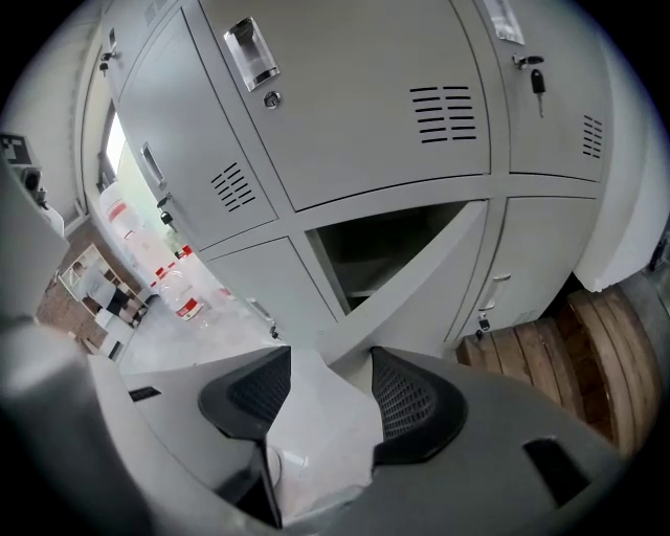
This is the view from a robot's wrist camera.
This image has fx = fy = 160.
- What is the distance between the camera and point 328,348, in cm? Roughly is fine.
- Roughly 9 cm
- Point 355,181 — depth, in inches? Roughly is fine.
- Roughly 7 in
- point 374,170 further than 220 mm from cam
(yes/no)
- No
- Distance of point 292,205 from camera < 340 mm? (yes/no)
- Yes
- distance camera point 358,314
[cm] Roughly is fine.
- Roughly 10 cm
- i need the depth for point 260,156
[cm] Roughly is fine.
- Roughly 16 cm
